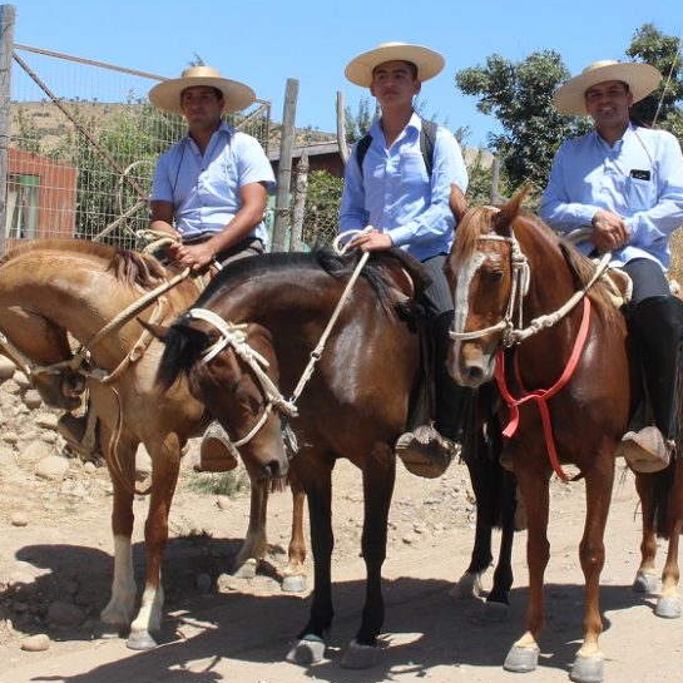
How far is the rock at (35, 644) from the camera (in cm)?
537.9
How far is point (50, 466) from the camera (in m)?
7.973
